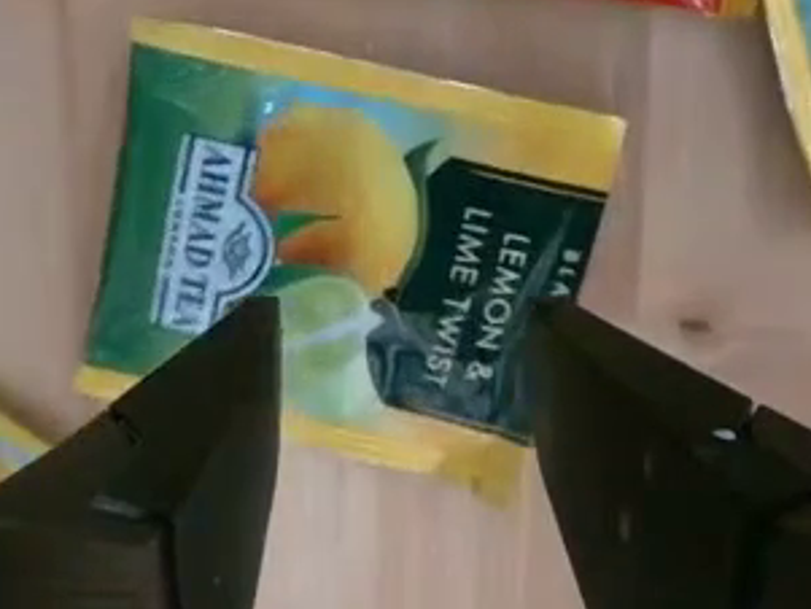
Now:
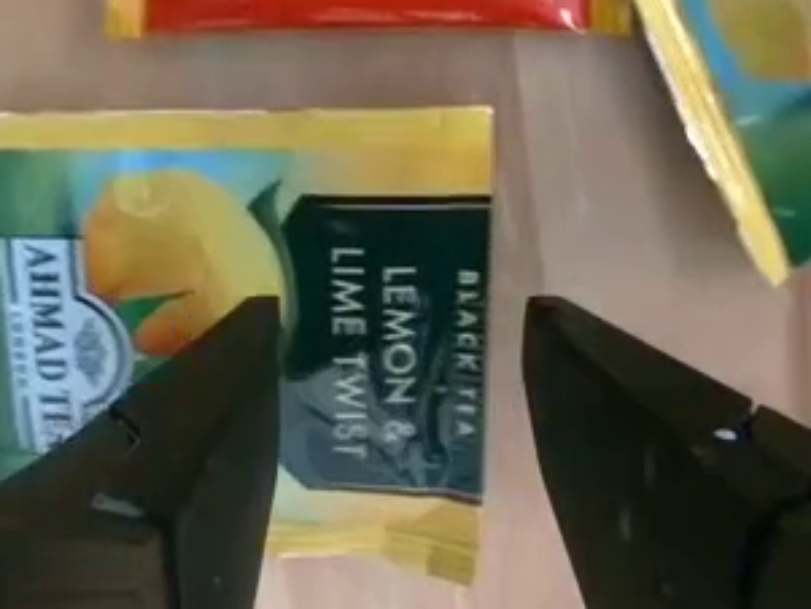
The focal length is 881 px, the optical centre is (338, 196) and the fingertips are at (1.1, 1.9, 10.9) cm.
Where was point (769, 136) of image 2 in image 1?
out of view
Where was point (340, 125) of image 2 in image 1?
[497, 105]
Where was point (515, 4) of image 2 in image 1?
out of view
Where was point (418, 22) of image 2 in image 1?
out of view
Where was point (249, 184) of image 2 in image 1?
[408, 138]
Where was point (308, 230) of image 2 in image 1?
[449, 187]
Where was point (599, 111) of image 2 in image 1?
[714, 82]
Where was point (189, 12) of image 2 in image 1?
out of view
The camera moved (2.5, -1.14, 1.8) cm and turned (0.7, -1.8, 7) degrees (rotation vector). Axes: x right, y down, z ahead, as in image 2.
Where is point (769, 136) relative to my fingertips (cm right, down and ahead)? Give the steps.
Match in image 1: out of view, so can't triangulate
Depth by eye ≈ 10.7 cm
Right of the camera = (x - centre x) * depth / focal length = (769 - 338) * 10.7 / 881 = 5.2 cm
Down from the camera = (y - centre y) * depth / focal length = (136 - 196) * 10.7 / 881 = -0.7 cm
Offset = (right, down, depth) - fingertips = (5.2, -0.7, 10.7) - (1.1, 1.9, 10.9) = (4.1, -2.6, -0.2) cm
Between the fingers? no
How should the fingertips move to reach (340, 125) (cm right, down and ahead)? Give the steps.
Match in image 1: (497, 105)
Lens distortion: small
With the camera's turn undone = (497, 105) rotated by (-0.7, 1.8, -7) degrees = (514, 95)
Parallax in x = 514 - 340 = 174 px
Pixels from centre = 514 - 338 = 176 px
Depth = (focal length * move right - pixels from centre * move ahead) / parallax = (881 * 2.5 - 176 * 1.8) / 174 = (2202.5 - 316.8) / 174 = 1885.7 / 174 = 10.8 cm
Right of the camera = (x - centre x) * depth / focal length = (340 - 338) * 10.8 / 881 = 0.0 cm
Down from the camera = (y - centre y) * depth / focal length = (125 - 196) * 10.8 / 881 = -0.9 cm
Offset = (right, down, depth) - fingertips = (0.0, -0.9, 10.8) - (1.1, 1.9, 10.9) = (-1.1, -2.8, -0.1) cm
Between the fingers? no
